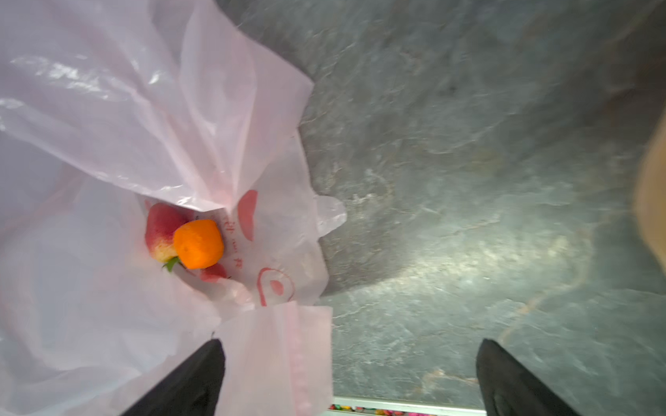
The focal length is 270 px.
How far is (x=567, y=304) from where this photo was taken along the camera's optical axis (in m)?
0.173

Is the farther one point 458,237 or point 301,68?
point 301,68

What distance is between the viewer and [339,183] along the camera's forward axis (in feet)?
0.791

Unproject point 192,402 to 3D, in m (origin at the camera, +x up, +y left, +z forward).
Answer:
(-0.057, 0.044, 0.088)

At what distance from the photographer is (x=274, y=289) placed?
0.323 m

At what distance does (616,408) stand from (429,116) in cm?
23.0

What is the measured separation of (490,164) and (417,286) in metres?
0.111

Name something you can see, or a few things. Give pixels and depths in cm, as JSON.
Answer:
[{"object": "red-yellow fruit", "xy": [158, 229], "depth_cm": 35.3}]

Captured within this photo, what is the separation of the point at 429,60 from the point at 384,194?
0.098 metres

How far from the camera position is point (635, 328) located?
0.516ft

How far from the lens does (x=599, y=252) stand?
15.7cm

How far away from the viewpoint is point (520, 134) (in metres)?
0.163

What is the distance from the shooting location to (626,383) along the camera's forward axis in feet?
0.547

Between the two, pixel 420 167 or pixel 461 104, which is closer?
pixel 461 104

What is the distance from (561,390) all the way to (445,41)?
0.251 meters

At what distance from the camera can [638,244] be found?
0.147m

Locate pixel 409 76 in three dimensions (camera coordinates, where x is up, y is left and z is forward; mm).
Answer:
(89, -56, 188)

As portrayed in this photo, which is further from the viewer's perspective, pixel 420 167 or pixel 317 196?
pixel 317 196
